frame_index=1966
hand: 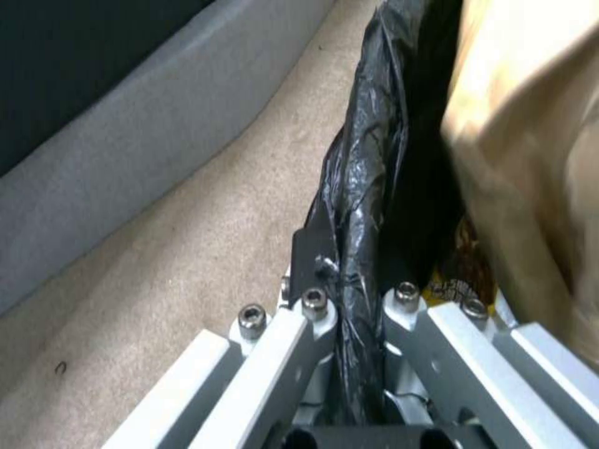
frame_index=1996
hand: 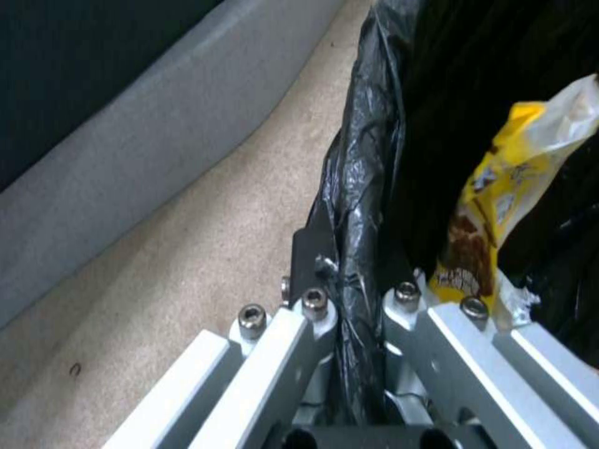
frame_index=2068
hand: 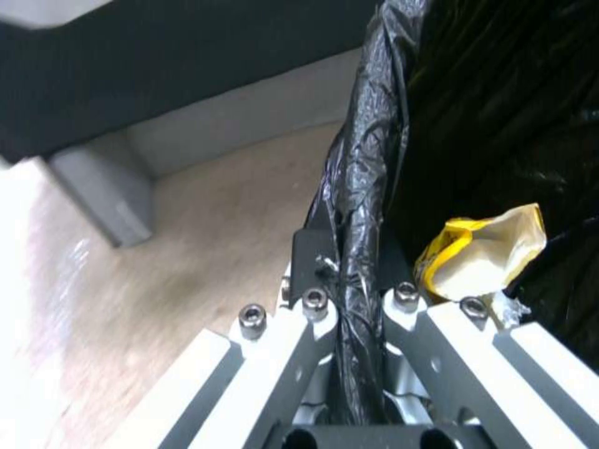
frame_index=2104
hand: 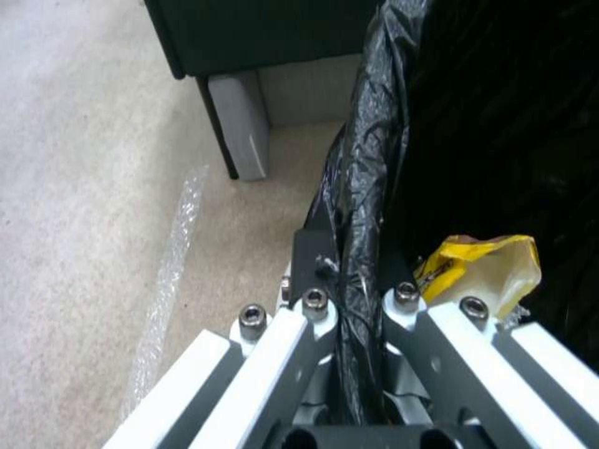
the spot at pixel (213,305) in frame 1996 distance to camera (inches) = 17
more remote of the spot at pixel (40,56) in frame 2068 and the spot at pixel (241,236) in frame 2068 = spot at pixel (241,236) in frame 2068
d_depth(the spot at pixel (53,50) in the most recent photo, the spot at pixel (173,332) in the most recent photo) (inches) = 20
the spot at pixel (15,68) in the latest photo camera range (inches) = 37
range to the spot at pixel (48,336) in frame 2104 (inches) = 19
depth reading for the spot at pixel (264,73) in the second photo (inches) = 22
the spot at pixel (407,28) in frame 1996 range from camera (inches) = 5
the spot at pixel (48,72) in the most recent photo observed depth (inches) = 36
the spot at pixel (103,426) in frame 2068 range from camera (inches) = 16
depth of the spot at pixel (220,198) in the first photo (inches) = 21
